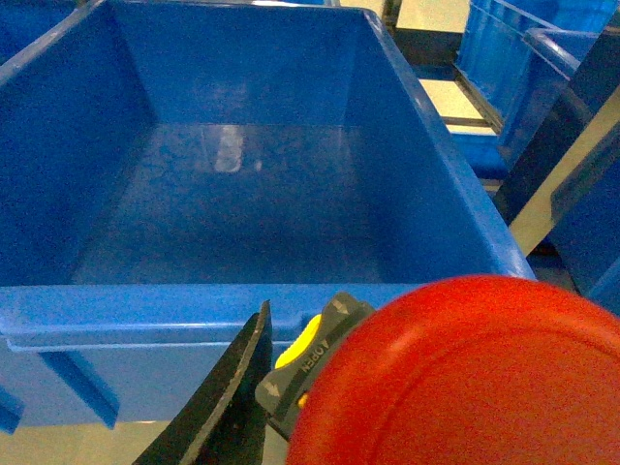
Q1. Please determine how far apart the deep blue bin at column 241, row 194 and the red button at column 466, row 379 are. In centimeters, please. A rough figure will do.
A1. 46

Q2. Please determine how far apart pixel column 312, row 170 and pixel column 219, row 415 are. In centimeters, please. A rough figure will do.
A2. 49

Q3. Please determine how far apart pixel column 465, row 166 and pixel column 254, row 76 are. In centimeters, please. A rough figure will do.
A3. 41

Q4. Please determine how far apart pixel column 341, row 241 and pixel column 250, row 92 are. In centimeters, please. A rough figure will do.
A4. 29

Q5. What distance separates the red button at column 466, row 379 from the camera (centimeters)? A rough figure will do.
A5. 6

